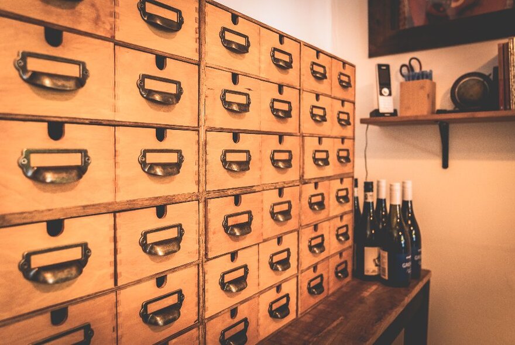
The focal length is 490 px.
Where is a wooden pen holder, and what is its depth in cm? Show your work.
Position in the image: (418, 97)
Edge pixels: (399, 113), (435, 83)
Apparent span = sqrt((435 - 399)**2 + (113 - 83)**2) = 47 px
Physical span ~ 13.4 cm
Depth = focal length * physical span / apparent span = 490 * 13.4 / 47 = 139.7 cm
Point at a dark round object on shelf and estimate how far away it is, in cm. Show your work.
Position in the image: (472, 92)
Edge pixels: (450, 97), (492, 87)
Apparent span = sqrt((492 - 450)**2 + (97 - 87)**2) = 43 px
Physical span ~ 11.9 cm
Depth = focal length * physical span / apparent span = 490 * 11.9 / 43 = 135.6 cm
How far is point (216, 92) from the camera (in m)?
0.90
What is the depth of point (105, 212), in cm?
77.6
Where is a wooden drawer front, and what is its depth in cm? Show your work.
Position in the image: (156, 240)
Edge pixels: (116, 262), (198, 216)
Apparent span = sqrt((198 - 116)**2 + (262 - 216)**2) = 94 px
Physical span ~ 15.7 cm
Depth = focal length * physical span / apparent span = 490 * 15.7 / 94 = 81.8 cm
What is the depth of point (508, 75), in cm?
125.4
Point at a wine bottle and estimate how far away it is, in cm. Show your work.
Position in the image: (395, 245)
Edge pixels: (394, 183), (397, 286)
Apparent span = sqrt((397 - 394)**2 + (286 - 183)**2) = 103 px
Physical span ~ 27.2 cm
Depth = focal length * physical span / apparent span = 490 * 27.2 / 103 = 129.4 cm
